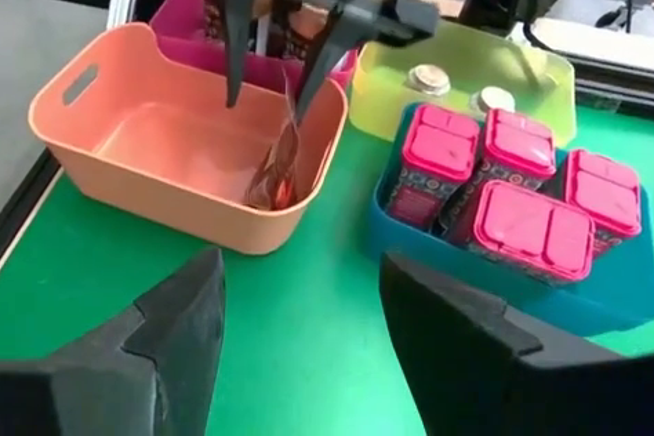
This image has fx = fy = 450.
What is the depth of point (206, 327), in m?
0.081
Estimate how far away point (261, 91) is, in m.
0.375
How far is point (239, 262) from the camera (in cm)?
33.3
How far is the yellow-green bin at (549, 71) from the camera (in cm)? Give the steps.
True span ≈ 20.0 cm
Edges: (352, 79), (573, 86)
Span in the image = sqrt((573 - 352)^2 + (86 - 79)^2) = 221 px
Depth = focal length * true span / span in the image = 450 * 20.0 / 221 = 40.7 cm
